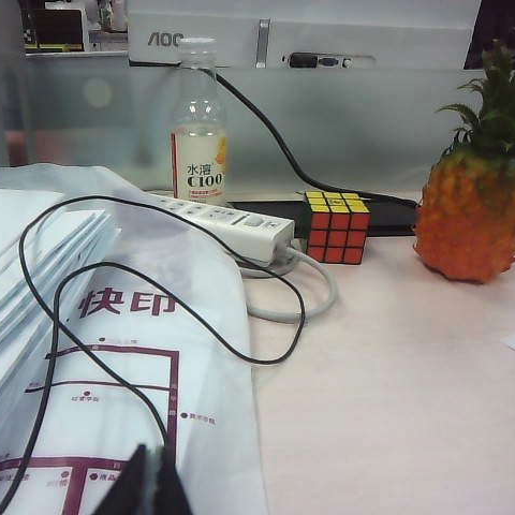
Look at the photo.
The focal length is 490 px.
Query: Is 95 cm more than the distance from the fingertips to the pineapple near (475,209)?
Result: Yes
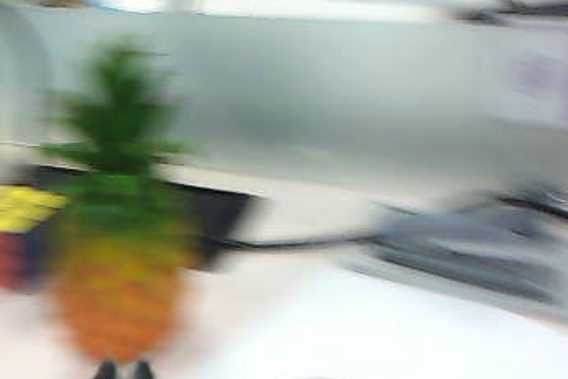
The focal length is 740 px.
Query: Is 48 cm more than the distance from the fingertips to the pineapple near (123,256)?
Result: Yes
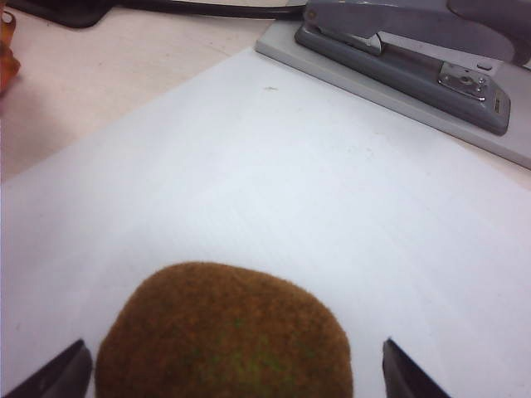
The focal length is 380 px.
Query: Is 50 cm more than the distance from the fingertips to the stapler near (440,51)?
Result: Yes
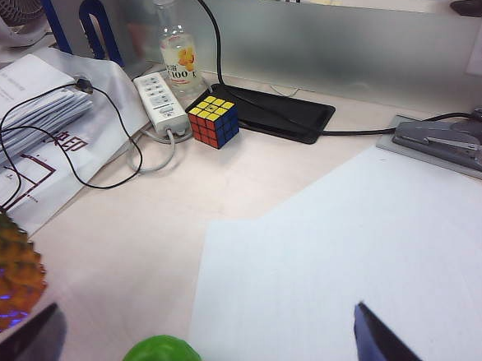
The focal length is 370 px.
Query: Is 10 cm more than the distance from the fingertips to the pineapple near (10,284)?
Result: No
